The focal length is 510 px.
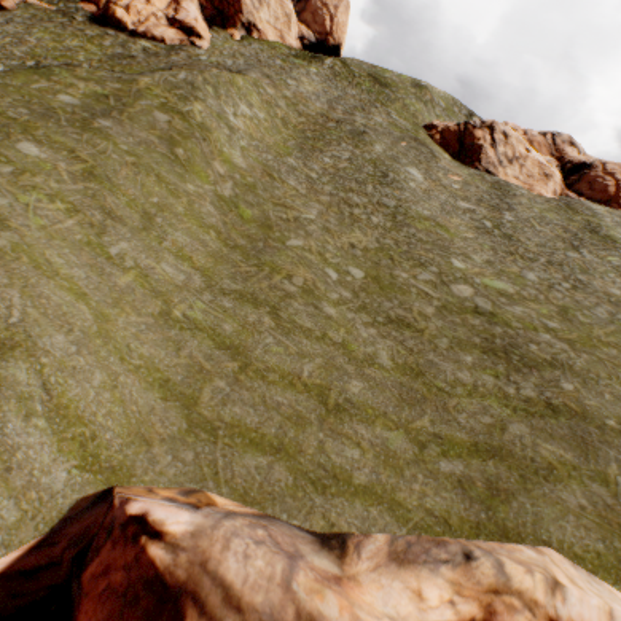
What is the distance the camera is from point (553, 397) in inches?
733

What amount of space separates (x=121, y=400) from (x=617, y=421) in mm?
16243

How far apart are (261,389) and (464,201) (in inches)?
1188

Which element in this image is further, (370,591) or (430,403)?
(430,403)

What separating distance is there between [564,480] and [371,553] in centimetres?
843

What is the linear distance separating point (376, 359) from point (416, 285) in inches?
289

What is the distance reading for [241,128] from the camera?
113ft

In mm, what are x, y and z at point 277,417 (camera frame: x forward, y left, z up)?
(15199, 859, -3034)

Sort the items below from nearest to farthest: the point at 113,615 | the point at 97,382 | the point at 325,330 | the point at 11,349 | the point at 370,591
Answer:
the point at 113,615 → the point at 370,591 → the point at 11,349 → the point at 97,382 → the point at 325,330

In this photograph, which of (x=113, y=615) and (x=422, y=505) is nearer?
(x=113, y=615)

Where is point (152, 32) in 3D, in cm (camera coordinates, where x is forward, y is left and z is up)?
(5657, 1745, 3116)

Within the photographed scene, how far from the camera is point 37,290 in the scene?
13936mm

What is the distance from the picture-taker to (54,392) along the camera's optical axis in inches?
479

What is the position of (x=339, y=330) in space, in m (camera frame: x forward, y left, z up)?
(20.57, -1.27, -0.73)

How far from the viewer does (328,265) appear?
82.4 ft

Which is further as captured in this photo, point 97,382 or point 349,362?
point 349,362

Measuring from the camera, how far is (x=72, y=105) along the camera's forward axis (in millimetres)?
26238

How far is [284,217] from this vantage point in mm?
28025

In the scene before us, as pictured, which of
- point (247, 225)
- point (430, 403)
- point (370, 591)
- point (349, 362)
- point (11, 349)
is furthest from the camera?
point (247, 225)

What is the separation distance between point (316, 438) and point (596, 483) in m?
8.46

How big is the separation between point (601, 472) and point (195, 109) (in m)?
28.6

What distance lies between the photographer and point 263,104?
4180cm

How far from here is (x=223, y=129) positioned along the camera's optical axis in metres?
31.7
